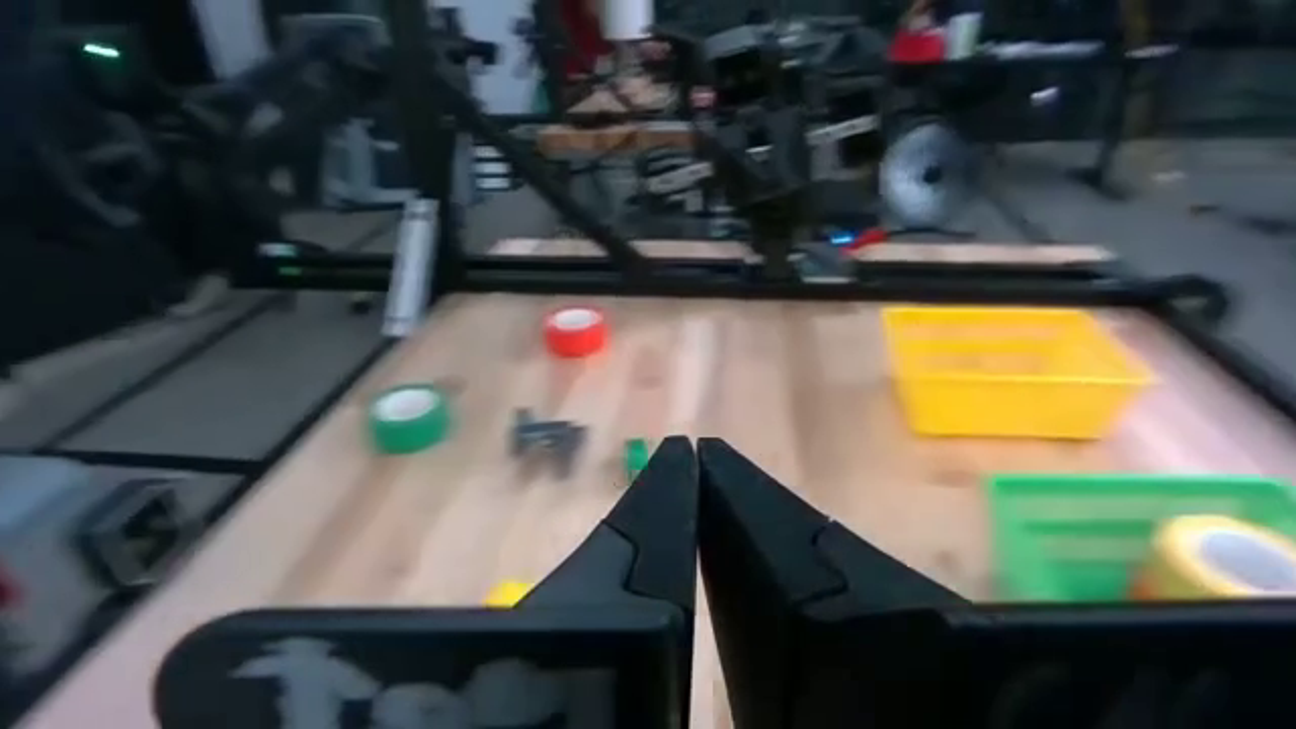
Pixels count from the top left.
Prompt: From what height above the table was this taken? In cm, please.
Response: 28.4 cm

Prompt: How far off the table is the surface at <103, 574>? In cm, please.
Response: 2.5 cm

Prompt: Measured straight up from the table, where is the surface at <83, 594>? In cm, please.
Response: 1.6 cm

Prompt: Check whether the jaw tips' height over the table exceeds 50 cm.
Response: no

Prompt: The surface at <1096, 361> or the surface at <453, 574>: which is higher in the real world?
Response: the surface at <1096, 361>

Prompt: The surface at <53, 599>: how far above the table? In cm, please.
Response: 2.5 cm

